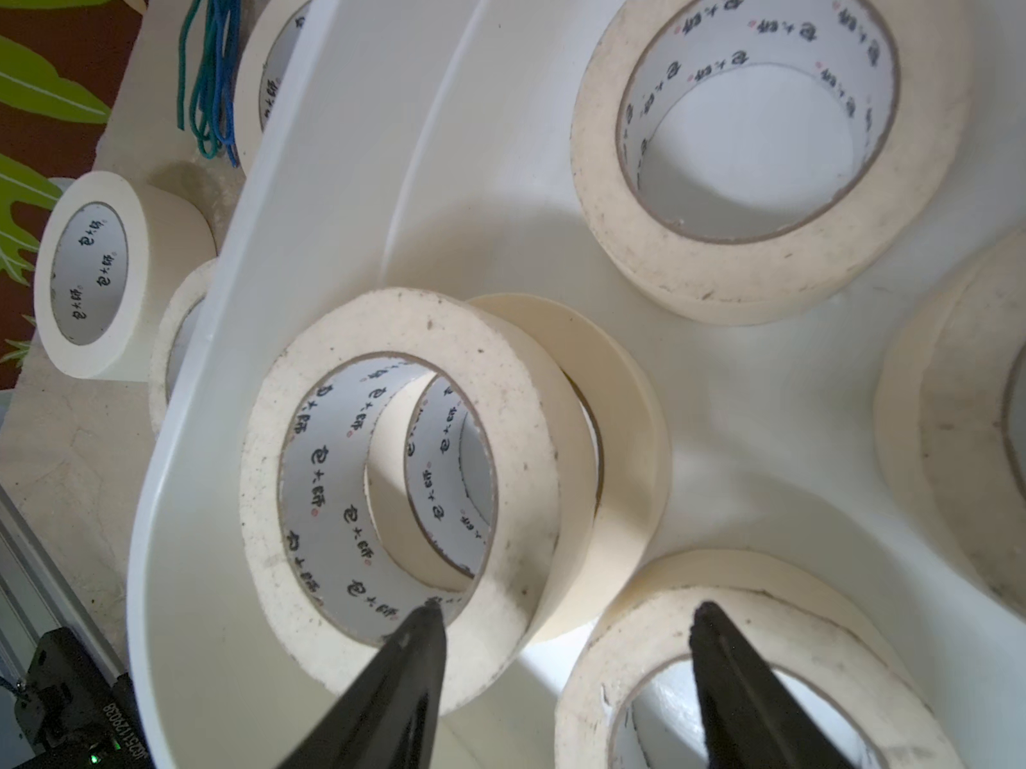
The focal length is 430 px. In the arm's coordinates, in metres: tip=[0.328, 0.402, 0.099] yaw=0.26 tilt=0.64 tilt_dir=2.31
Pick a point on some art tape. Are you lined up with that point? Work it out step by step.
Art tape: at (402, 326)
Spot straight below the gripper: (612, 567)
Offset right in the image ≈ -0.054 m
Offset up in the image ≈ 0.068 m
Image right, in the arm's axes = (cos(yaw), sin(yaw)) = (cos(0.26), sin(0.26)) = (0.966, 0.257)
Image up, in the arm's axes = (-sin(yaw), cos(yaw)) = (-0.257, 0.966)
Move = offset right · image right + offset up · image up = -0.054 · (0.966, 0.257) + 0.068 · (-0.257, 0.966) = (-0.070, 0.052) m
Goal = tip + move = (0.328, 0.402) + (-0.070, 0.052) = (0.258, 0.454) m
Length of the move = √((-0.070)² + 0.052²) = 0.087 m
Lined up (within 0.02 m)? 0.087 ≥ 0.02, so no
